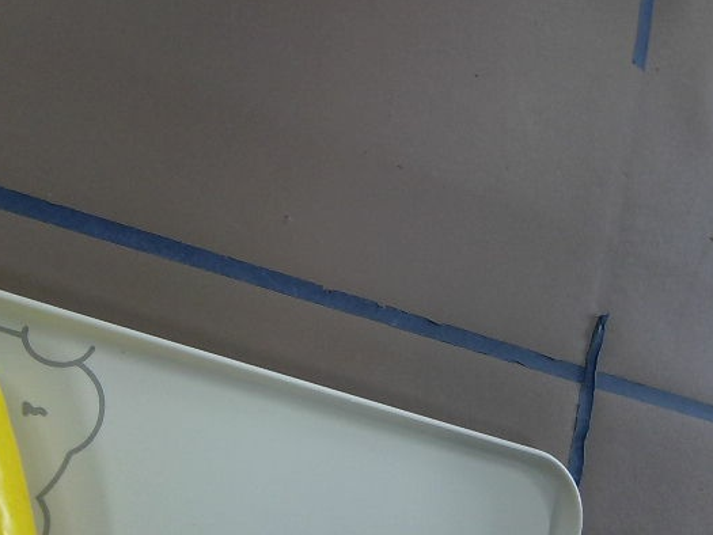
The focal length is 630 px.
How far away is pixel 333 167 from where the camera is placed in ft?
1.105

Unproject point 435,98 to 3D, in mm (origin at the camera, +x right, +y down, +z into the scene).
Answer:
(45, -97, 364)

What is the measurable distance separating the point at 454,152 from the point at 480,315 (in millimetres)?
94

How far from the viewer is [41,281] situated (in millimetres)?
281

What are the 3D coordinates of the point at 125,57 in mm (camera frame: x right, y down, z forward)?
(-114, -104, 308)

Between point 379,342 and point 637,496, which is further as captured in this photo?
point 637,496

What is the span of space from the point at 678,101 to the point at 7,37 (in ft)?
1.319

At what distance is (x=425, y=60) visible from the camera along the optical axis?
0.365 meters

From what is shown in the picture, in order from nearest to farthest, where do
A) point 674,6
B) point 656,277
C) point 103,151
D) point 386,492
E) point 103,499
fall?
1. point 103,499
2. point 103,151
3. point 386,492
4. point 656,277
5. point 674,6

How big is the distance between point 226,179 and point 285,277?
58mm

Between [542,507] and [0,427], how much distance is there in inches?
10.61

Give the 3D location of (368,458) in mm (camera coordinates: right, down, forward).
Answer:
(6, 96, 319)

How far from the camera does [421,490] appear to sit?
32.6cm

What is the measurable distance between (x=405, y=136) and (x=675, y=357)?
8.51 inches

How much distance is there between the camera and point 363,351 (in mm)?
328

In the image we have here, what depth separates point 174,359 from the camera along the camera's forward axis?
0.965ft

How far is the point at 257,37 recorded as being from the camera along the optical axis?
13.08 inches

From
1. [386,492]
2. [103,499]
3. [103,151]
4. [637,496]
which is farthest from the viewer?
[637,496]

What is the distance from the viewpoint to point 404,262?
0.343 metres

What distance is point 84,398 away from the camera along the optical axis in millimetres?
280

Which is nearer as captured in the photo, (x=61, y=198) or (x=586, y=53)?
(x=61, y=198)

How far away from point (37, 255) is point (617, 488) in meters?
0.333

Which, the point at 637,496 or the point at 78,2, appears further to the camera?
the point at 637,496
